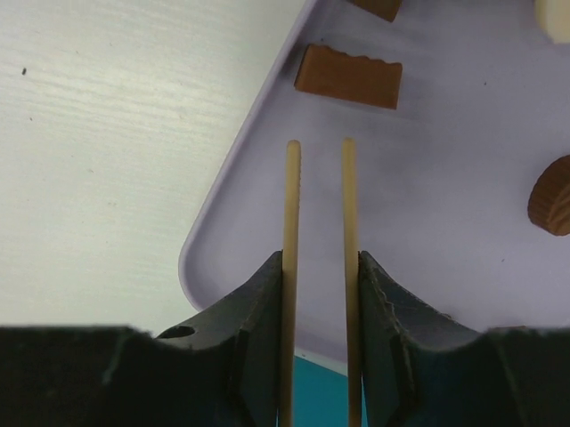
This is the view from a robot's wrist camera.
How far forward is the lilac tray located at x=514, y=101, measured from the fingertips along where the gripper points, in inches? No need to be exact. The axial distance from the jaws to the lilac tray located at x=514, y=101 is 2 in.
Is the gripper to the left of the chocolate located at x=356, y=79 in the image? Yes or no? Yes.
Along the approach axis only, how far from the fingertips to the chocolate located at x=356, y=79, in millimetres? Only counting the approach direction, the chocolate located at x=356, y=79 is forward of the fingertip plane by 38 mm.
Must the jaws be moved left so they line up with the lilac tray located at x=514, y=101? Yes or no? No.
